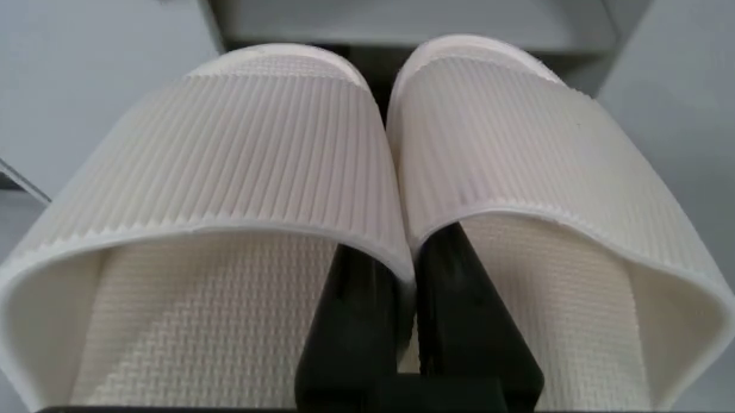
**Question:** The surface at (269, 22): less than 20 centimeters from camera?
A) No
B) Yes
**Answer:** A

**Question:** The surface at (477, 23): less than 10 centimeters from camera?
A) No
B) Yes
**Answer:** A

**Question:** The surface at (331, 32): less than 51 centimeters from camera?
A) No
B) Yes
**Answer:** B

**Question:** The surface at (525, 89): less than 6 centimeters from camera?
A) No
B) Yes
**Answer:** A

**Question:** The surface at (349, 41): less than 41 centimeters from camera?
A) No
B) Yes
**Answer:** B

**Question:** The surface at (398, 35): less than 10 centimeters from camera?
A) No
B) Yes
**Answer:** A

